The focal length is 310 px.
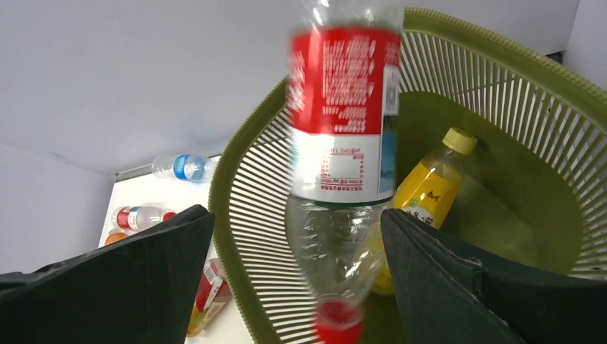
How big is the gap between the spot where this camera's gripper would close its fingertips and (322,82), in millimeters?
72

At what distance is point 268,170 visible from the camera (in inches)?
12.38

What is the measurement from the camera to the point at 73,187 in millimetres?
919

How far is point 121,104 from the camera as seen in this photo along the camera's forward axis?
0.62 metres

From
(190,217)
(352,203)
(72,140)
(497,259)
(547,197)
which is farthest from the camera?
(72,140)

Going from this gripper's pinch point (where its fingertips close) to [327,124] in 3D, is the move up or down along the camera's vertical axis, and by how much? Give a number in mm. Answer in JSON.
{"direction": "up", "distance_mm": 44}

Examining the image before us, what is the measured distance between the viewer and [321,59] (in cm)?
17.1

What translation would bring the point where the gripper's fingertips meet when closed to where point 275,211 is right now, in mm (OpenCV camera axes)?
(-24, 23, 163)

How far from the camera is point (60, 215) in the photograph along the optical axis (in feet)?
2.89

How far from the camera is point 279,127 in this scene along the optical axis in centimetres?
30.0

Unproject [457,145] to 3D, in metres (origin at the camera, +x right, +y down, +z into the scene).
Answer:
(0.157, -0.025, 0.308)

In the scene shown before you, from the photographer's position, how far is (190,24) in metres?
0.43

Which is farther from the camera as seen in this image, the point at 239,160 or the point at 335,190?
the point at 239,160

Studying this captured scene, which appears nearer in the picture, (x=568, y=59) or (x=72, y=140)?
(x=568, y=59)

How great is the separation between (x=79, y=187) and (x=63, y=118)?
329mm

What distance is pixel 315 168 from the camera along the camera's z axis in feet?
0.58

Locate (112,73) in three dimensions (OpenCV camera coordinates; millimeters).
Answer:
(-330, -170, 537)

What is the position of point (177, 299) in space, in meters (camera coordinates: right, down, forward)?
(-0.043, 0.044, 0.105)

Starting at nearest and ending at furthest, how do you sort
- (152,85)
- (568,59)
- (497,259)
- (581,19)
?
(497,259), (581,19), (568,59), (152,85)

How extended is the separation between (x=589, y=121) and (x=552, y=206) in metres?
0.13

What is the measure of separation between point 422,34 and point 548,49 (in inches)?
13.39

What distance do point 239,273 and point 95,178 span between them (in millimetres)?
948

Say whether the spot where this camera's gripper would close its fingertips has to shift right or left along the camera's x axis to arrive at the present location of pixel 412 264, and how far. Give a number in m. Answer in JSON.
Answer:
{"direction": "right", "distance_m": 0.041}

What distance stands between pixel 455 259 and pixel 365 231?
95 millimetres

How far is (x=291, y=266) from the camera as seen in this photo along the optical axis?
0.28 metres

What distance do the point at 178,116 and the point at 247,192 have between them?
1.440 feet

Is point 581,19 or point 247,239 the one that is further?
point 581,19
